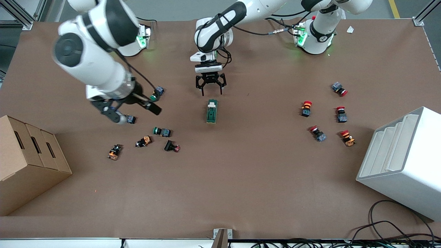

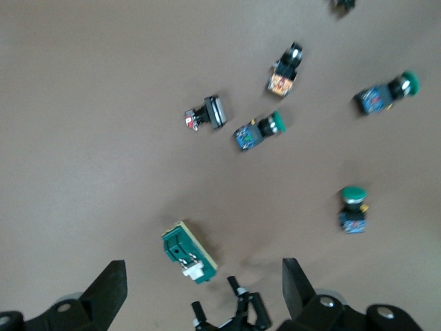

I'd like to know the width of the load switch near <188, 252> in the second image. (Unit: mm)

roughly 52 millimeters

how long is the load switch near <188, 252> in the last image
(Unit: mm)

roughly 122 millimeters

